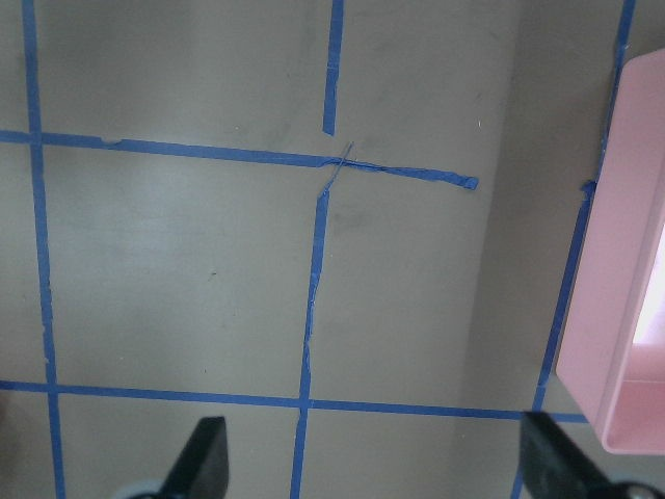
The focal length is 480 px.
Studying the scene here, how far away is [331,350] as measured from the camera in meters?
0.46

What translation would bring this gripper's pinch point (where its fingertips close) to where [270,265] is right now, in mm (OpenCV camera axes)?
(-70, -45, 278)

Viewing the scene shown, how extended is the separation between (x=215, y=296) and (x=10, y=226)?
18.7 cm

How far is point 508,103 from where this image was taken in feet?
1.33

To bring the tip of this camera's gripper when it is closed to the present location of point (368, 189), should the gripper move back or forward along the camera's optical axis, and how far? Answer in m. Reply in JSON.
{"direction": "forward", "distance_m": 0.262}

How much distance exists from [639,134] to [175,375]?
452 millimetres

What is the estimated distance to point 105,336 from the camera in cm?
45.2

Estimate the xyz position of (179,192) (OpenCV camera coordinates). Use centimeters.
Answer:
(-13.4, -5.0, 41.8)

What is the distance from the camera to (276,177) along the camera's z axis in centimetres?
41.7

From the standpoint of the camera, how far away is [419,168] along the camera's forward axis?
42.0 cm

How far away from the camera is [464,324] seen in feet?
1.51

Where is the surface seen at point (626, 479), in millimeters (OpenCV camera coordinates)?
(321, 251, 527)

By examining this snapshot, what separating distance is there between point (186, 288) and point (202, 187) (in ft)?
0.31

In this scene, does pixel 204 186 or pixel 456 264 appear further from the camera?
pixel 456 264

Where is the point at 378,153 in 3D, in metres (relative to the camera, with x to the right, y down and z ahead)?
(0.039, -0.084, 0.415)

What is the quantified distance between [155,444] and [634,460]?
0.51m

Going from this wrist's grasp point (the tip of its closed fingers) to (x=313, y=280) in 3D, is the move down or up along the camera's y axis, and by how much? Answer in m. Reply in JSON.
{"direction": "up", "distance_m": 0.031}

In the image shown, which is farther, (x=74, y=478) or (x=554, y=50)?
(x=74, y=478)

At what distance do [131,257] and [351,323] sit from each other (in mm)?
209

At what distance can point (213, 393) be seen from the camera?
472 mm

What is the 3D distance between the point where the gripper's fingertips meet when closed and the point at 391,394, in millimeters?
333

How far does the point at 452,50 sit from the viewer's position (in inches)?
15.51

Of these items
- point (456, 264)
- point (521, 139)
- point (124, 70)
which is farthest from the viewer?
point (456, 264)

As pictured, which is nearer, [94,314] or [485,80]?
[485,80]

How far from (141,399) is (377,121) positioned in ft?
1.13

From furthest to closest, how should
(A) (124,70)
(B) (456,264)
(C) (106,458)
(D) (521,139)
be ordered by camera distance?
(C) (106,458) → (B) (456,264) → (D) (521,139) → (A) (124,70)

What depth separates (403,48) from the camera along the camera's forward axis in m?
0.39
